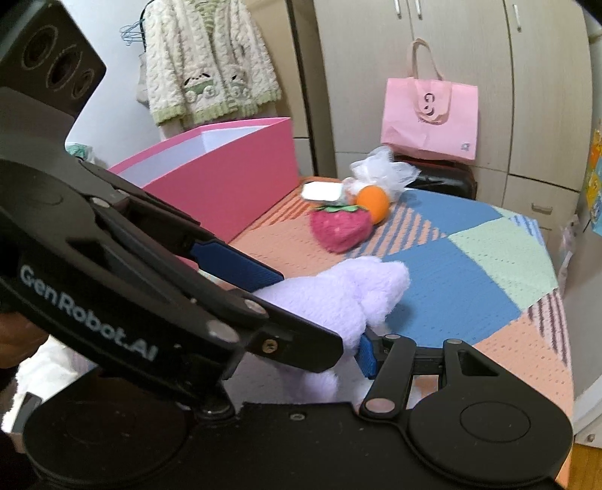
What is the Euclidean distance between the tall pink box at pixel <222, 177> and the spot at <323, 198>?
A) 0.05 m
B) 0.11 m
B)
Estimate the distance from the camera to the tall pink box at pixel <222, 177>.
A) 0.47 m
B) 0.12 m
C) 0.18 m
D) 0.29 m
D)
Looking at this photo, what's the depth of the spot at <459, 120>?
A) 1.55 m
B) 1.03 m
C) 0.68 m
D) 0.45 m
C)
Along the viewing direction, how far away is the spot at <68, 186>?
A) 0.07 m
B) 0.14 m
A)
